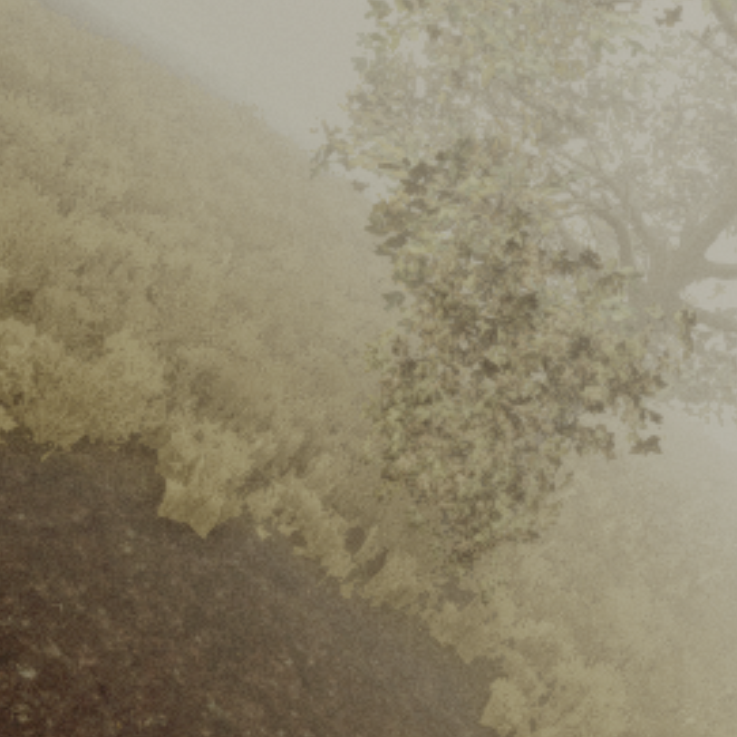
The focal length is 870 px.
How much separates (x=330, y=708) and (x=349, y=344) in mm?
6159

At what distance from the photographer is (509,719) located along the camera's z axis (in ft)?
21.8

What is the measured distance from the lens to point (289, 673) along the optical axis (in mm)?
5742

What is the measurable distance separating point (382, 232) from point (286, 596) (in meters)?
4.06

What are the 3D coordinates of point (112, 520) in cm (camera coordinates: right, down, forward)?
(-159, 96, 586)

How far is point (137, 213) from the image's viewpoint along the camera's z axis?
390 inches

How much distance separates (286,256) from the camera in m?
12.1

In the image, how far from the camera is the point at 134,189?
987 centimetres

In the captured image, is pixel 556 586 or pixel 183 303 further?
pixel 556 586

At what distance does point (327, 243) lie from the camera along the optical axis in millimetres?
14250

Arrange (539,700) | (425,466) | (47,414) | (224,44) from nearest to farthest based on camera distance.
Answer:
(47,414) < (425,466) < (539,700) < (224,44)

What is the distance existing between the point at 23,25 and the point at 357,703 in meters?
10.9

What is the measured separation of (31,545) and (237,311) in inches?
164

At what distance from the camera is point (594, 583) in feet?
32.1

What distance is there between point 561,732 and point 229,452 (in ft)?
11.4

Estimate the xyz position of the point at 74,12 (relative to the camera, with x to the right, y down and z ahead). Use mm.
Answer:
(-5631, -7029, 17653)

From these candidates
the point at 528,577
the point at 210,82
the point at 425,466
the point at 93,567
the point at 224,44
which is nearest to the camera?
the point at 93,567

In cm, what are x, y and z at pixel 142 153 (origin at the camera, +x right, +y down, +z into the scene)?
(-274, -271, 1120)

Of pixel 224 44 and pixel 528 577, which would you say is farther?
pixel 224 44

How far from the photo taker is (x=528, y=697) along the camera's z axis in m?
7.32

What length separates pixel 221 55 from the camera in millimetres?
28257

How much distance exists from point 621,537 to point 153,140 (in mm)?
7660
